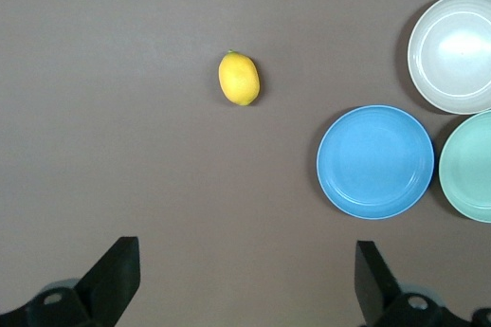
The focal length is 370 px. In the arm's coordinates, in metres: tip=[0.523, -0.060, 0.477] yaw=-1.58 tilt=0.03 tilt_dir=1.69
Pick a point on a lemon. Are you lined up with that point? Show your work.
Lemon: at (237, 73)
Going straight down, the gripper lands at: (275, 129)
Gap right in the image ≈ -0.056 m
Gap up in the image ≈ 0.096 m
Image right, in the arm's axes = (cos(yaw), sin(yaw)) = (cos(-1.58), sin(-1.58)) = (-0.009, -1.000)
Image up, in the arm's axes = (-sin(yaw), cos(yaw)) = (1.000, -0.009)
Move = gap right * image right + gap up * image up = -0.056 * (-0.009, -1.000) + 0.096 * (1.000, -0.009) = (0.097, 0.055) m
Goal = tip + move = (0.523, -0.060) + (0.097, 0.055) = (0.620, -0.005) m
Distance to move = sqrt(0.097^2 + 0.055^2) = 0.112 m
Lined up (within 0.02 m)? 0.112 >= 0.02, so no
